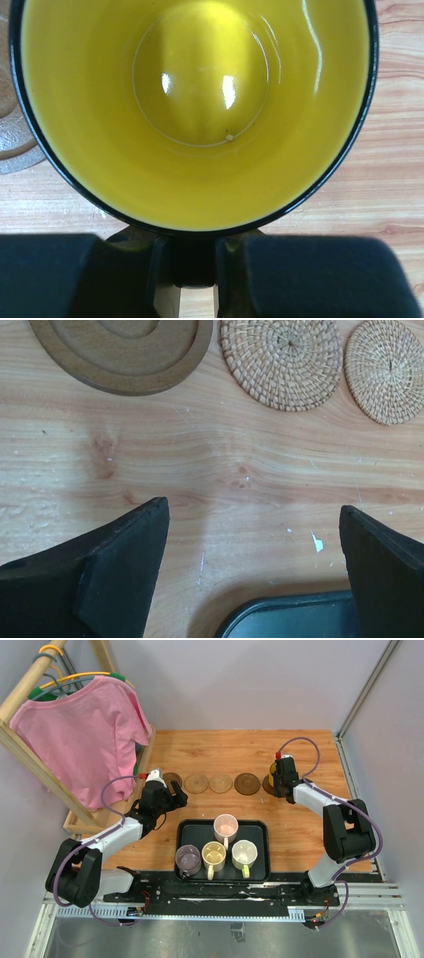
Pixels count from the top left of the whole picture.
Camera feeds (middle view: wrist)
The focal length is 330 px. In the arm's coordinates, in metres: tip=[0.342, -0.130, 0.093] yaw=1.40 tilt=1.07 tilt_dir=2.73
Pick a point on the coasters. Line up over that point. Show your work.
Coasters: pixel (118, 322)
Going straight down, the gripper lands at: (204, 511)
Error right in the picture ≈ -0.065 m
Error up in the picture ≈ 0.115 m
Picture right, in the arm's axes = (cos(yaw), sin(yaw)) = (cos(1.40), sin(1.40)) = (0.170, 0.985)
Picture up, in the arm's axes = (-sin(yaw), cos(yaw)) = (-0.985, 0.170)
Move = error right · picture right + error up · picture up = -0.065 · (0.170, 0.985) + 0.115 · (-0.985, 0.170) = (-0.124, -0.044) m
Goal = tip + move = (0.342, -0.130) + (-0.124, -0.044) = (0.218, -0.174) m
Length of the move = √((-0.124)² + (-0.044)²) = 0.132 m
Lined up already (within 0.02 m)? 0.132 ≥ 0.02, so no
